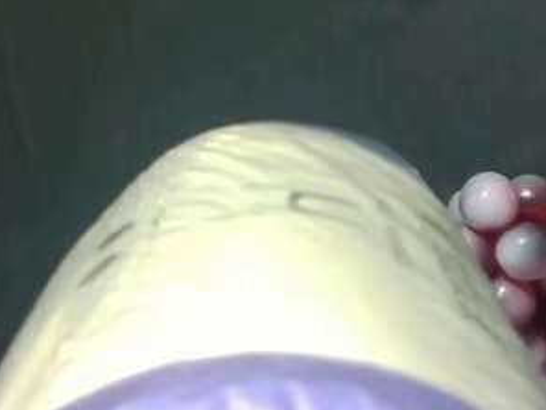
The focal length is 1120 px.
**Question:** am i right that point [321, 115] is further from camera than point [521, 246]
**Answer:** Yes.

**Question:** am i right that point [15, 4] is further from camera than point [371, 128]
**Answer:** Yes.

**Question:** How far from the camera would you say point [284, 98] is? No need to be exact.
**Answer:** The depth is 464 mm.

